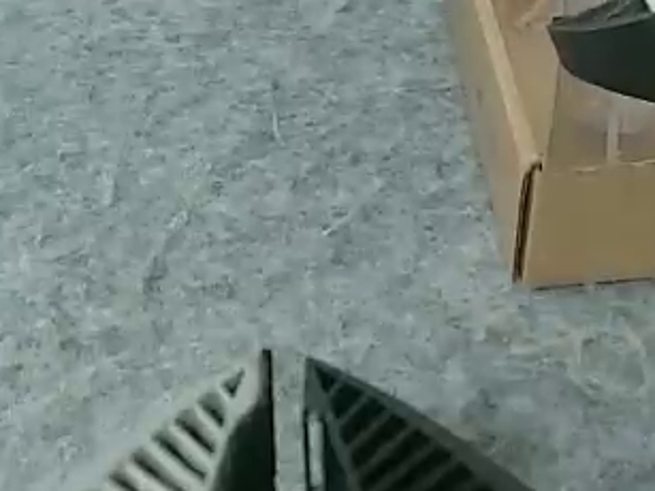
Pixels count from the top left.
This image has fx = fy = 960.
Depth to pixel (510, 240), please. 31 centimeters
I'd like to know which is nearer the camera: pixel (82, 432) or pixel (617, 16). pixel (617, 16)
What's the depth of pixel (619, 344) in this frame? 29 centimeters
